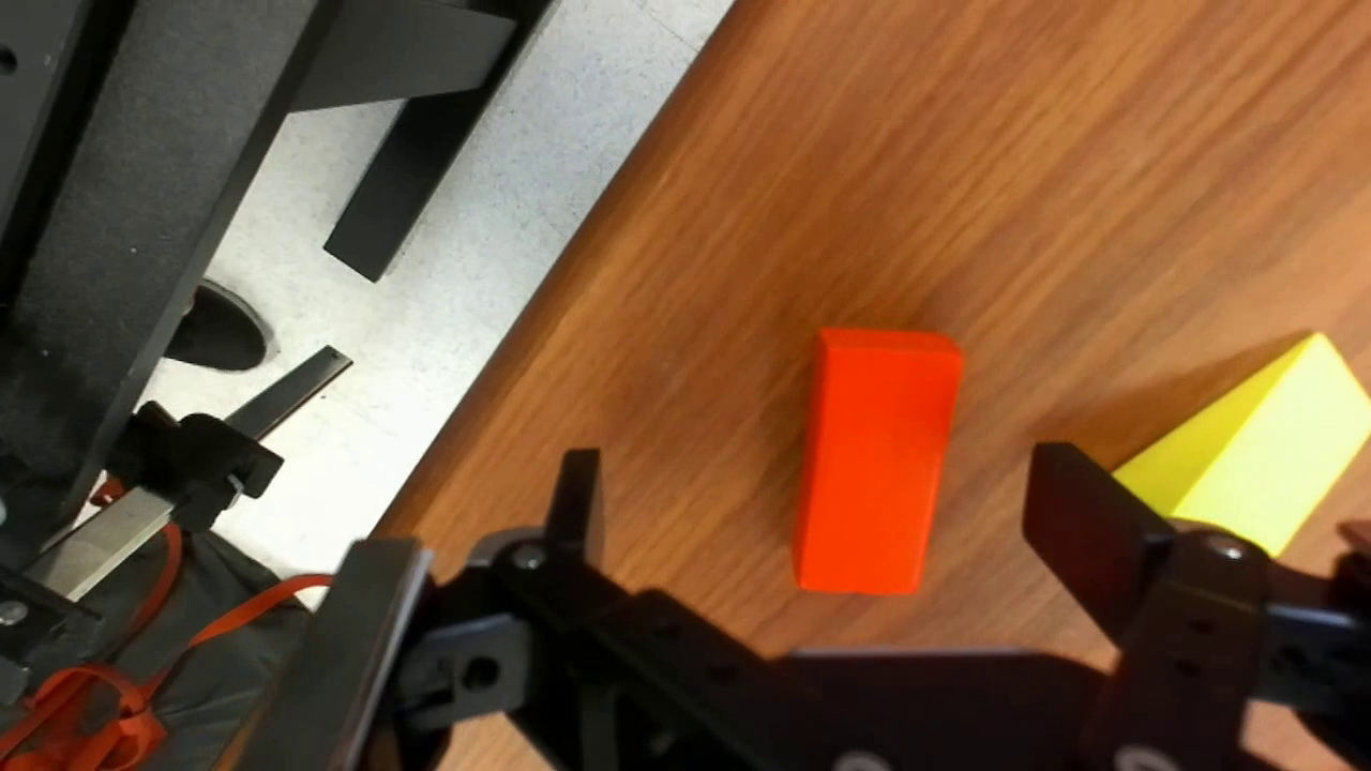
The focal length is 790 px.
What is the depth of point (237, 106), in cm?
20.9
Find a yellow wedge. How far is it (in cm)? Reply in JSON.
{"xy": [1264, 459], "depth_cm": 17.0}
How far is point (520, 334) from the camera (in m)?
0.189
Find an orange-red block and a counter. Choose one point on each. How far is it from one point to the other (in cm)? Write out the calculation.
Orange-red block: at (882, 470), depth ~ 17.5 cm
Counter: at (686, 352), depth ~ 18.2 cm
Gap across the image ~ 5.1 cm
Depth gap = 18.2 - 17.5 = 0.7 cm
Distance = sqrt(gap across the image**2 + depth gap**2) = sqrt(5.1**2 + 0.7**2) = 5.1 cm
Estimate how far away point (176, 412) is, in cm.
102.9
